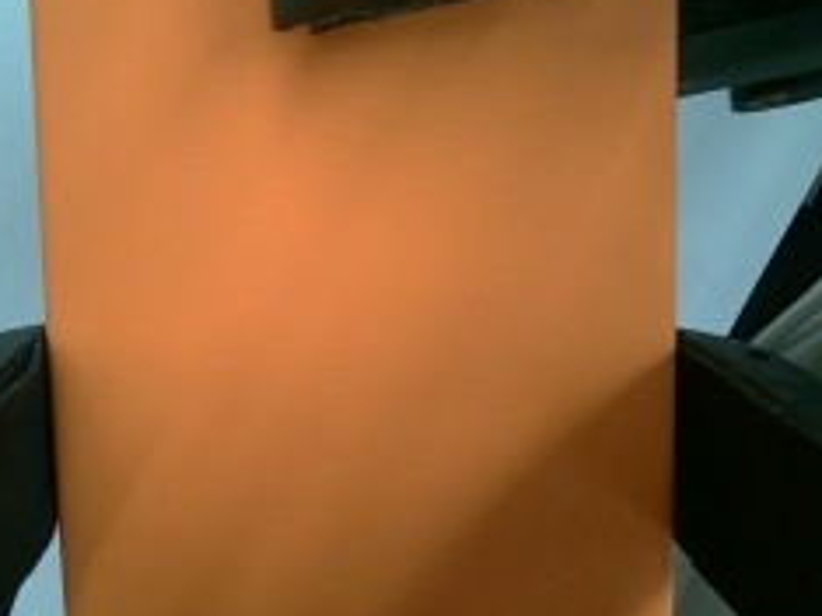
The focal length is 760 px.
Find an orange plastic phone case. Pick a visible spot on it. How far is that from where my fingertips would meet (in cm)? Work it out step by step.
Where the fingertips would meet: at (375, 385), depth ≈ 11.2 cm
Orange plastic phone case: at (362, 204), depth ≈ 8.1 cm
Ahead = object depth - fingertip depth = 8.1 - 11.2 = -3.1 cm
Right of the fingertips ≈ -0.4 cm
Down from the fingertips ≈ -2.0 cm
Total distance = √(ahead² + right² + down²) = √((-3.1)² + (-0.4)² + (-2.0)²) = 3.7 cm
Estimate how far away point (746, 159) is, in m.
0.235
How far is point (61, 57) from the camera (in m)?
0.081
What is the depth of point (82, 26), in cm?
8.0
